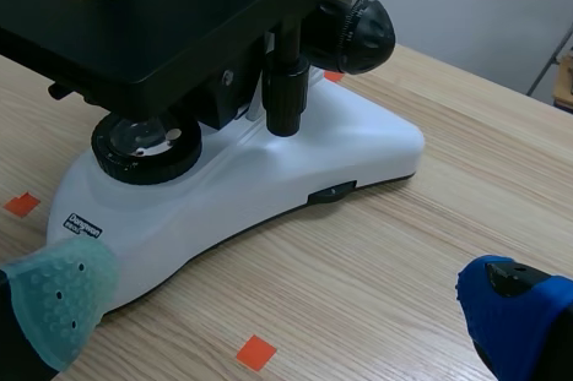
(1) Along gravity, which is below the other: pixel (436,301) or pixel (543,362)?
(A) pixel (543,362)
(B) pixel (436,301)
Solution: (B) pixel (436,301)
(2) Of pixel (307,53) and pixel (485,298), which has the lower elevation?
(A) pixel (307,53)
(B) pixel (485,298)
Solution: (A) pixel (307,53)
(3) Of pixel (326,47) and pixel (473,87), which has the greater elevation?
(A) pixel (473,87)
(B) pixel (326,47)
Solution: (B) pixel (326,47)
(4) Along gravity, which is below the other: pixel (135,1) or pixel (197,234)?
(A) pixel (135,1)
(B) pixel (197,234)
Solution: (B) pixel (197,234)
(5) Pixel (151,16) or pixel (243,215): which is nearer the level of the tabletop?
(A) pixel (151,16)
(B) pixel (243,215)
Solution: (B) pixel (243,215)
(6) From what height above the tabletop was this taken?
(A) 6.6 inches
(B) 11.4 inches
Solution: (B) 11.4 inches
